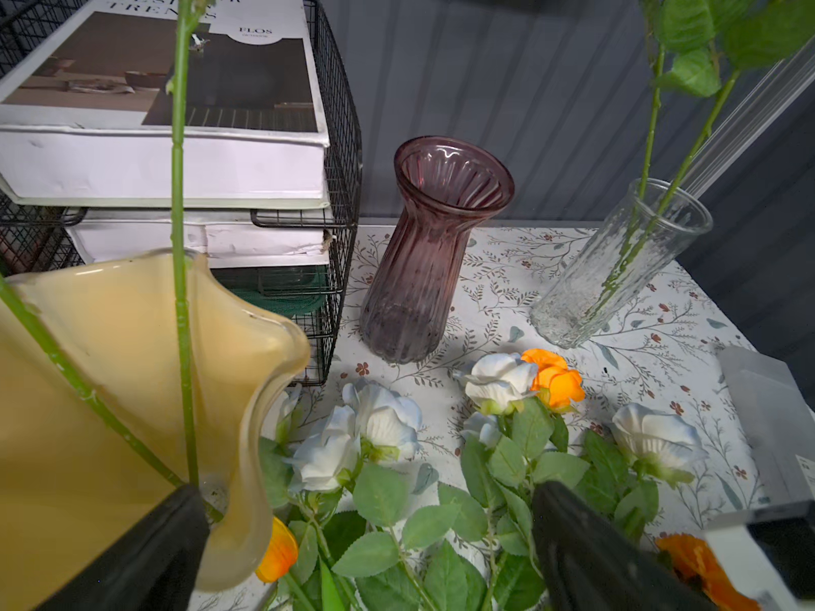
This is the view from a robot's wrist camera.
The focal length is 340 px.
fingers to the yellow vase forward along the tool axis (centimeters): 3.0
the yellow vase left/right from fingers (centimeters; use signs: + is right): -14.3
